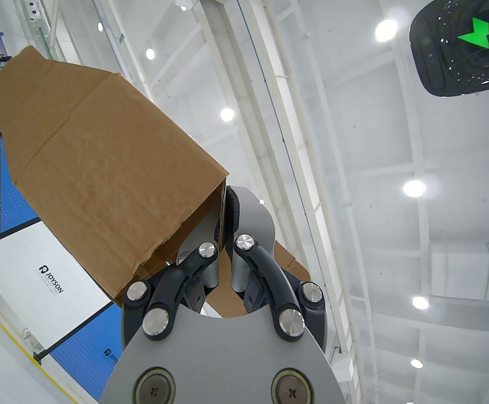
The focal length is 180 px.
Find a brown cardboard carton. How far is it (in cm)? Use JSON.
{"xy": [114, 178], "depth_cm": 9.0}
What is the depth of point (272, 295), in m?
0.065
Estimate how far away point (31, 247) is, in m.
1.961
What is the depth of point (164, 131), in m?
0.091
